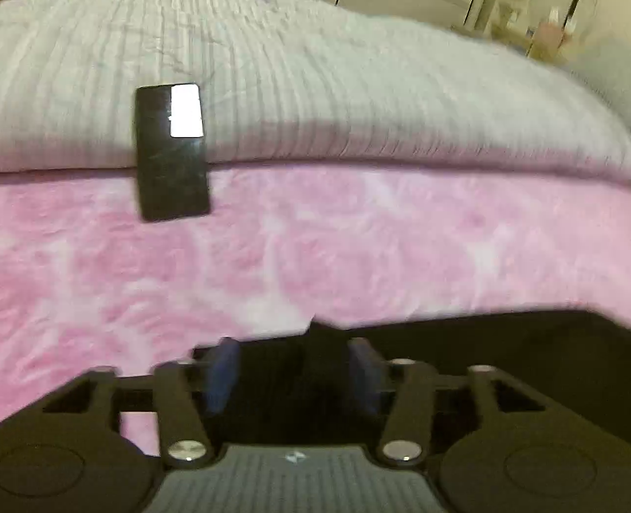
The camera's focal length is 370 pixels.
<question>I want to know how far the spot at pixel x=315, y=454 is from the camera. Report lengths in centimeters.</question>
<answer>6.1 centimeters</answer>
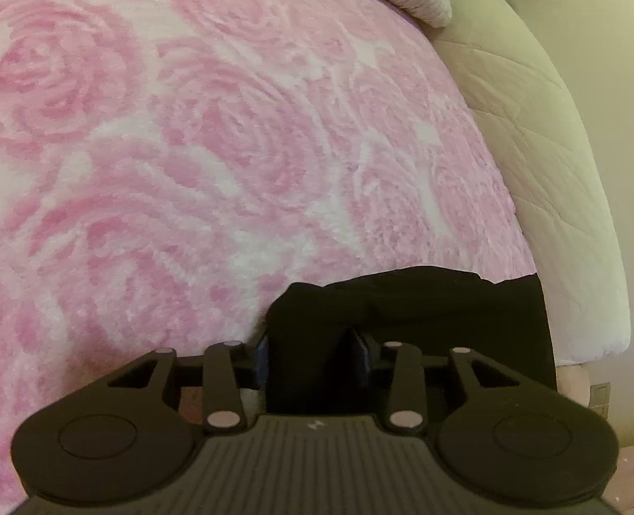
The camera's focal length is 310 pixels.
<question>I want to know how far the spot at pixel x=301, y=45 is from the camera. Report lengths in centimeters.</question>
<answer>22.7 centimeters</answer>
